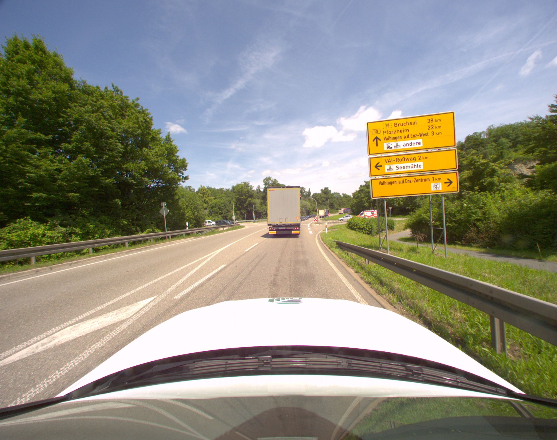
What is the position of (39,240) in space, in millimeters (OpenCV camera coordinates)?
(-10385, 897, 8893)

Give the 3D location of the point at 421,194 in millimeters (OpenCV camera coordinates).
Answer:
(5262, -886, 7887)

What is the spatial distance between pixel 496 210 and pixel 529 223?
2384 millimetres

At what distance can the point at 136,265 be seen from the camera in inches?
288

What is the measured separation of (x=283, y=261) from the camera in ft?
24.5

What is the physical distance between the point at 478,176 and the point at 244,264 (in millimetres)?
19008

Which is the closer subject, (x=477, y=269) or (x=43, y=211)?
(x=477, y=269)

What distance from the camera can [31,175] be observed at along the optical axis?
980cm

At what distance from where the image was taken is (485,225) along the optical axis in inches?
520

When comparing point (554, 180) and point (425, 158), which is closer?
point (425, 158)

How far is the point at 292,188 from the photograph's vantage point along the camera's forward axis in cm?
1579

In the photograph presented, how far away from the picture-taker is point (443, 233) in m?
17.5

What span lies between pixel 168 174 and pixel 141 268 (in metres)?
11.6

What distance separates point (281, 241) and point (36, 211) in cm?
1277

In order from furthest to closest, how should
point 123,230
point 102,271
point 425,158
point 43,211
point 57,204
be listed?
point 123,230
point 57,204
point 43,211
point 425,158
point 102,271

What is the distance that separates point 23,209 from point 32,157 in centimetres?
232

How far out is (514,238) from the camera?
1103cm

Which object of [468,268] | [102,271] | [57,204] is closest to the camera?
[468,268]

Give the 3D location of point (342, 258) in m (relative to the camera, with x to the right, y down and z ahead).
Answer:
(2.08, 1.37, 7.21)

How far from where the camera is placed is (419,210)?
24.1 metres

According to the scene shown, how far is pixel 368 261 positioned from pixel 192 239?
1421 cm

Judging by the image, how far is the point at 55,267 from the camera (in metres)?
6.82

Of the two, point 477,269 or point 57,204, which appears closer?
point 477,269
